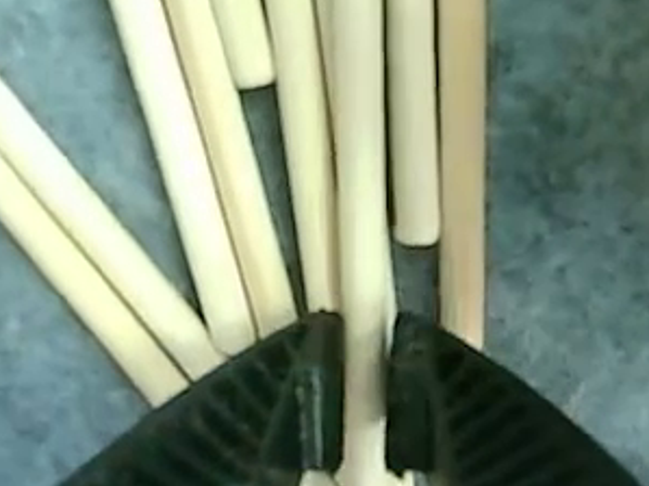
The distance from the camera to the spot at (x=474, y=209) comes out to 12.3 centimeters.
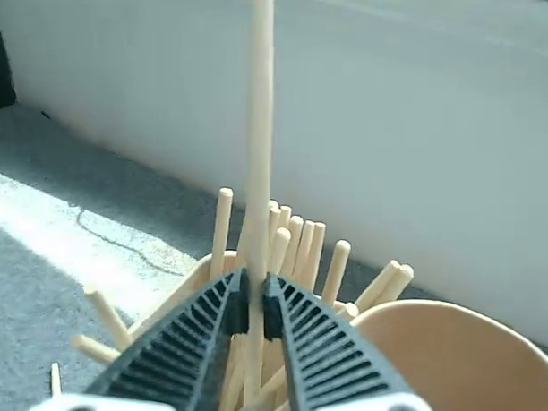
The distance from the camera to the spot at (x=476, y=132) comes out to 38.0 centimeters.
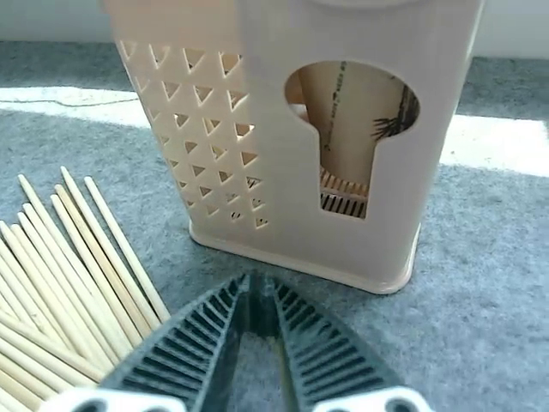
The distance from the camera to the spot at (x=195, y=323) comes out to 9.8 centimeters.
